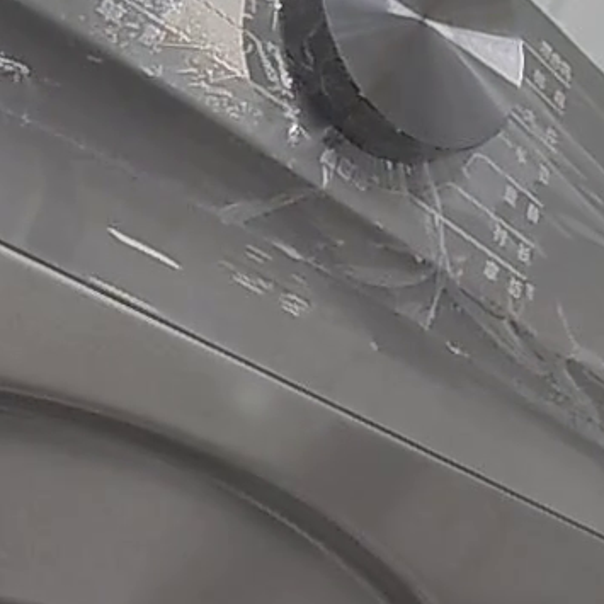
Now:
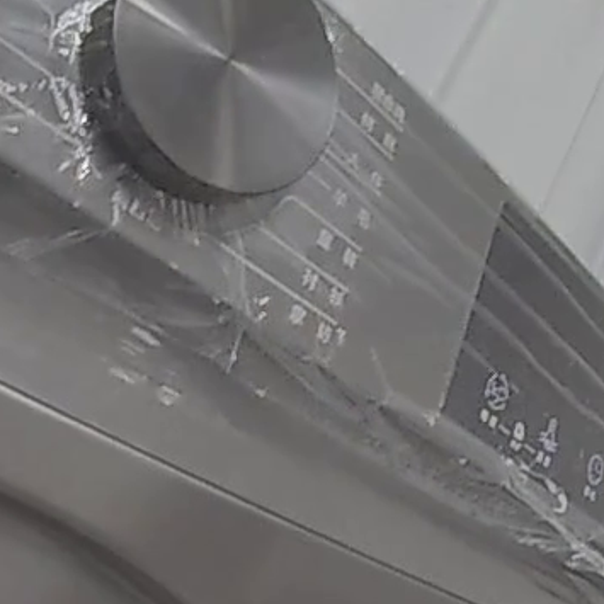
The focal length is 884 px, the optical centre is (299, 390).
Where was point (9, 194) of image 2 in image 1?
[225, 159]
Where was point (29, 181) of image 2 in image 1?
[245, 145]
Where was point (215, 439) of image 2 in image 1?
[415, 399]
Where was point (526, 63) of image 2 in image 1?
out of view
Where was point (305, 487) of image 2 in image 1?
[496, 444]
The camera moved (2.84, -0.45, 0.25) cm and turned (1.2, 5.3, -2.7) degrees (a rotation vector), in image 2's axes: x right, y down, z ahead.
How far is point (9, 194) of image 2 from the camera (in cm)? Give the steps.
Same point in image 1: (225, 159)
Lens distortion: too large to triangulate
Depth by eye ~ 16.6 cm
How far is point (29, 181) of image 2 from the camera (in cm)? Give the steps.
Same point in image 1: (245, 145)
Lens distortion: too large to triangulate
Depth by eye ~ 16.5 cm
